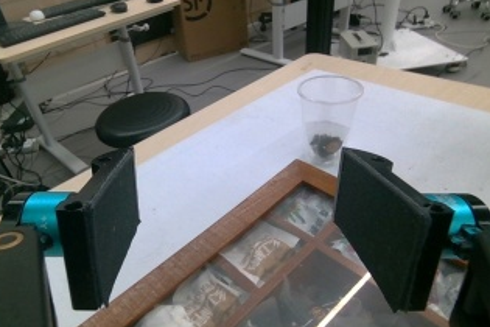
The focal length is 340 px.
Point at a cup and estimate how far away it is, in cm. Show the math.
Location: (329, 92)
Endpoints: (310, 145), (336, 75)
Size in pixels = √((336 − 310)² + (145 − 75)²) = 75 px
Real size ≈ 8.9 cm
Distance from the camera = focal length × real size / size in pixels = 340 × 8.9 / 75 = 40.3 cm
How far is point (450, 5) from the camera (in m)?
2.702
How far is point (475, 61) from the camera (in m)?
2.033
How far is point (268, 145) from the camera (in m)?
0.470
